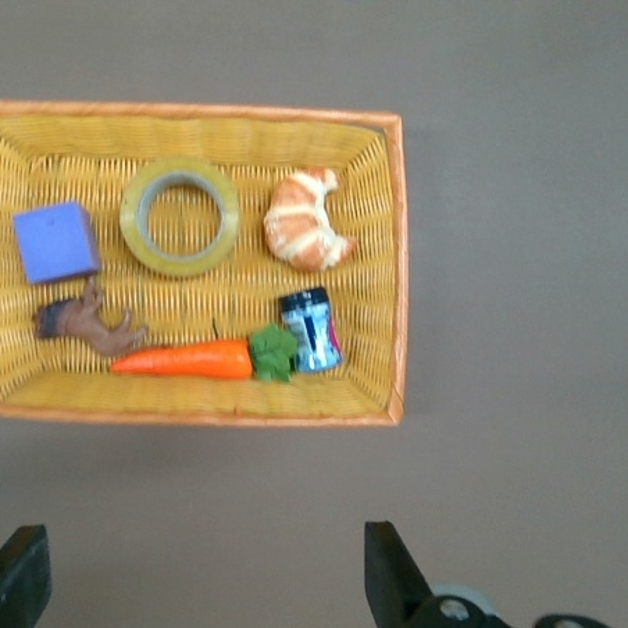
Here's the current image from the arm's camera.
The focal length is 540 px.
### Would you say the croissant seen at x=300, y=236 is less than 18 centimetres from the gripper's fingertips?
No

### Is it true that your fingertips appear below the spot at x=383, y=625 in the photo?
No.

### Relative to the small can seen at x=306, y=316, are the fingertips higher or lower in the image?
In the image, the fingertips appear lower than the small can seen at x=306, y=316.

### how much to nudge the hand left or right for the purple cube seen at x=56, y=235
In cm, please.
Looks like 15.5 centimetres left.

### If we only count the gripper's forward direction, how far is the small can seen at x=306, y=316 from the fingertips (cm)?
Close to 35.2 centimetres.

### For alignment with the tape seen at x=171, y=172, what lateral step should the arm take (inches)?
2.1 inches left or so.

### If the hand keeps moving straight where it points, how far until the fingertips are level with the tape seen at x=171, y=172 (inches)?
Looks like 13.9 inches.

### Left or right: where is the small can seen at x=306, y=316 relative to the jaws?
Right, as far as I can tell.

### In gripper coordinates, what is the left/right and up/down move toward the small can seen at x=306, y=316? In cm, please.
It's 7.3 centimetres right and 3.8 centimetres up.

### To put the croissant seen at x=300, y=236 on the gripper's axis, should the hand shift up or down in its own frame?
It's up.

